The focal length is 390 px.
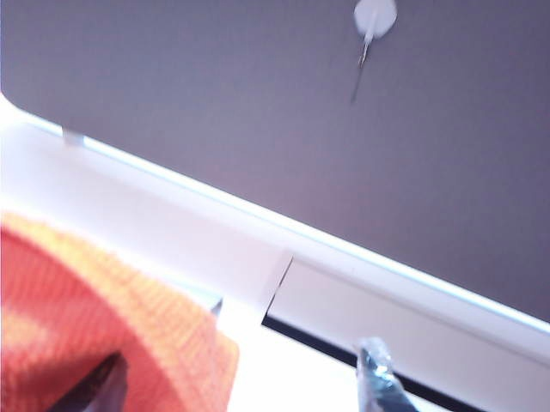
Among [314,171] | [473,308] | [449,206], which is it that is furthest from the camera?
[473,308]

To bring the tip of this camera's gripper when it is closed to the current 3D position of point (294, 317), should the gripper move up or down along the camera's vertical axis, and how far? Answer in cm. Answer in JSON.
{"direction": "down", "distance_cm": 7.0}

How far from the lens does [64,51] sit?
414mm

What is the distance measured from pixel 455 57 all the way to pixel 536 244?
190 mm

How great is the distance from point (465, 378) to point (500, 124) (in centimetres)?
23.0

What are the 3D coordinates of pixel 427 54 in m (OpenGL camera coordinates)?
(0.112, 0.114, -0.297)

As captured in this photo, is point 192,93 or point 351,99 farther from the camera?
point 192,93

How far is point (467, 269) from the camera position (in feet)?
1.314

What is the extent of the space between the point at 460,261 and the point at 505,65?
7.70 inches

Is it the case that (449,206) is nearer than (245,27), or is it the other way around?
(245,27)

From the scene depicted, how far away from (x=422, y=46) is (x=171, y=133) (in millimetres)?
267

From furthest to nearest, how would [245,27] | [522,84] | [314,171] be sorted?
[314,171], [245,27], [522,84]

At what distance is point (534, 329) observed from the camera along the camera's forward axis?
418 mm

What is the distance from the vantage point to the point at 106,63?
404 millimetres

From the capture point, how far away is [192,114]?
40.5 cm

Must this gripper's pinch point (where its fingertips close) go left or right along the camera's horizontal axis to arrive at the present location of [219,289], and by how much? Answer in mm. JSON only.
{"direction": "left", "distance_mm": 50}

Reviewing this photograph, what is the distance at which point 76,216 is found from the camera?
16.19 inches

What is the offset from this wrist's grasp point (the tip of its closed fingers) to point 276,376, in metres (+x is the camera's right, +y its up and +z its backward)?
(0.006, -0.106, -0.230)

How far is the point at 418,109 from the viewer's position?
32.3 cm

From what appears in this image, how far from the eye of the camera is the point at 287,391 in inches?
12.55

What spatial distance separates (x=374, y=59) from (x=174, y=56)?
187 mm

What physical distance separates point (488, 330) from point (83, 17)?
0.515m

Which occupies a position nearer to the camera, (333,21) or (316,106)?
(333,21)

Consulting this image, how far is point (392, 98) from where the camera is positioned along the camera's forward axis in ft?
1.066

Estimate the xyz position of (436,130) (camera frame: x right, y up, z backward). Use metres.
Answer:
(0.131, 0.062, -0.328)

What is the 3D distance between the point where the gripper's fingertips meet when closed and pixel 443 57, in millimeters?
280

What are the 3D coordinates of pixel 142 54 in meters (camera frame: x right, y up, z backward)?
(-0.134, 0.147, -0.383)
